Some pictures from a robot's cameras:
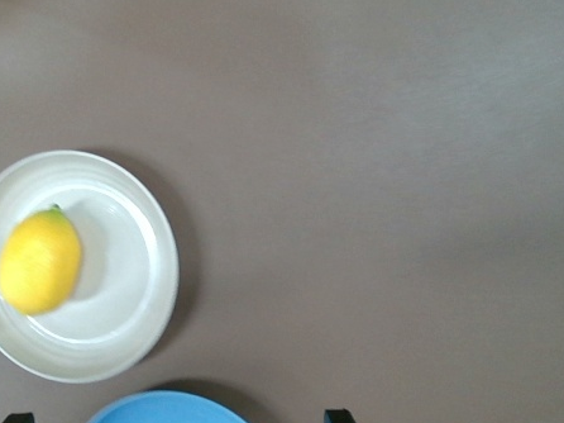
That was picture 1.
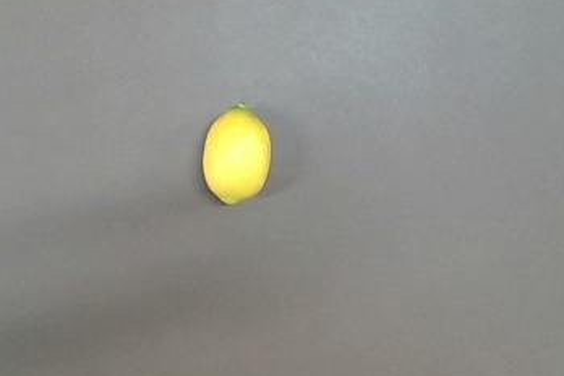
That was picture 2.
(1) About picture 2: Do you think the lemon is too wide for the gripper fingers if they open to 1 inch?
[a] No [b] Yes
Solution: b
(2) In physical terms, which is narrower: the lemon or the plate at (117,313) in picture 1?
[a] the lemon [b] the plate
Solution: a
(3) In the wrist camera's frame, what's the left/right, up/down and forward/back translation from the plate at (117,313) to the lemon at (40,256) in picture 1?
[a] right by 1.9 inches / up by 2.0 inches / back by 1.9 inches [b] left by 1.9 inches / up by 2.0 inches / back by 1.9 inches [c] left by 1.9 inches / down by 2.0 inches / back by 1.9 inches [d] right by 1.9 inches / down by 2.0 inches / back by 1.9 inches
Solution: b
